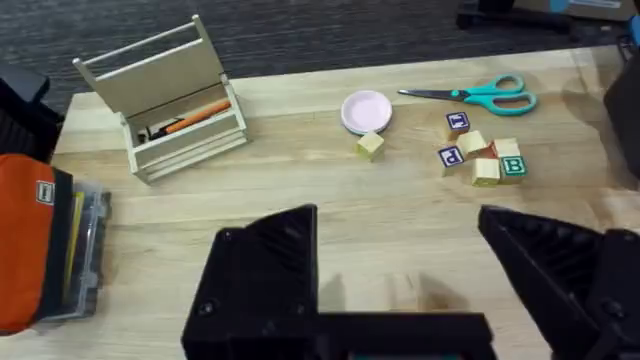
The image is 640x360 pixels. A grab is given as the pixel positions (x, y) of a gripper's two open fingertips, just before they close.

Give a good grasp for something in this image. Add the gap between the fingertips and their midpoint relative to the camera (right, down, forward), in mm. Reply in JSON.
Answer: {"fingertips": [[354, 144], [386, 156]], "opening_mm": 54, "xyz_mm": [82, -52, 565]}

